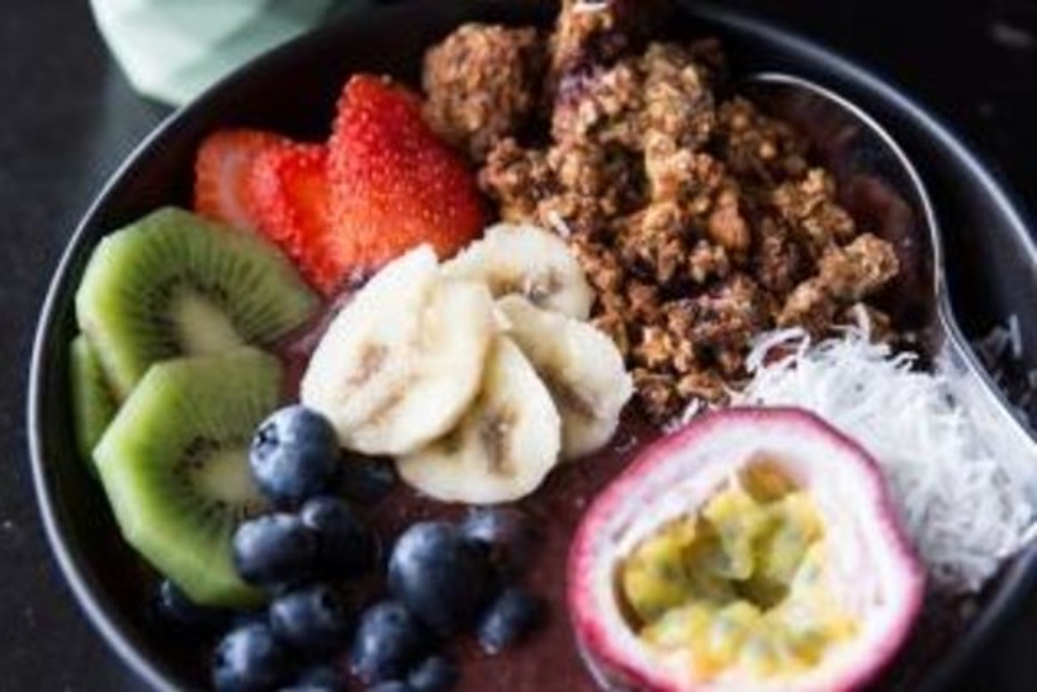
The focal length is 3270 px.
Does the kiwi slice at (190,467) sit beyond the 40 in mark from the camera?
Nope
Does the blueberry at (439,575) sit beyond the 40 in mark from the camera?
Nope
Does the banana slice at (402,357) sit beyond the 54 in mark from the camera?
Nope
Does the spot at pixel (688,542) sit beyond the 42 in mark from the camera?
Nope
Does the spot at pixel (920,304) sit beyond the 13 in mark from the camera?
Yep
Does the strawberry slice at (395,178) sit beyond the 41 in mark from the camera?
Nope
